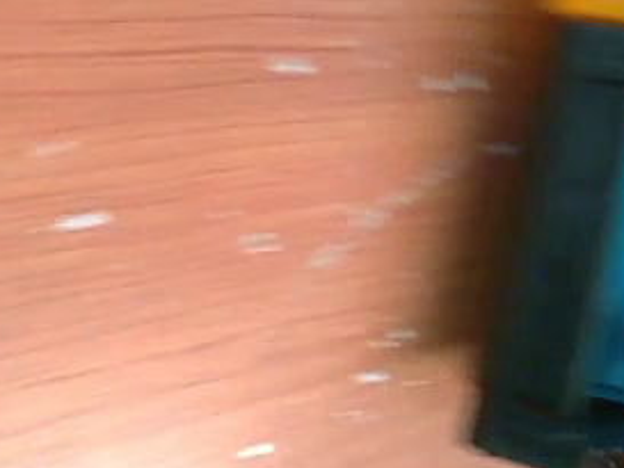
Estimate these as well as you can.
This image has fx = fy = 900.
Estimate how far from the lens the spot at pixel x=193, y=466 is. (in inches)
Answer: About 9.1 in
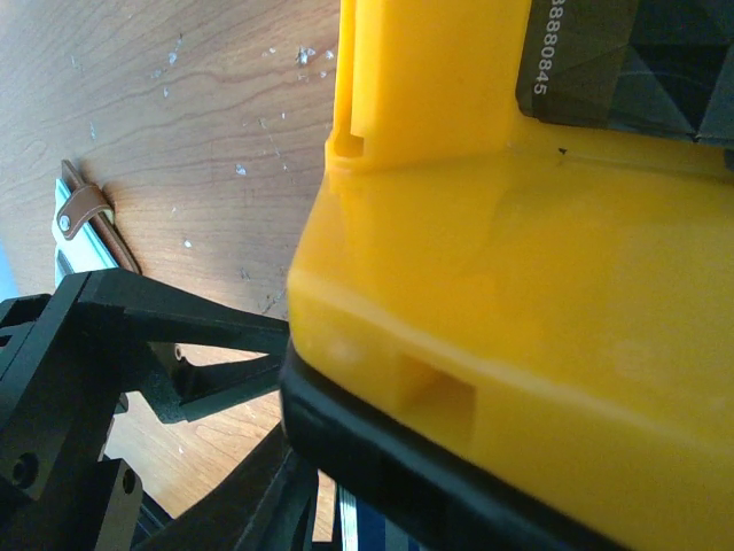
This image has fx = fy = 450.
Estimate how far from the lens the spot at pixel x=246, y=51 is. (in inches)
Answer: About 6.1 in
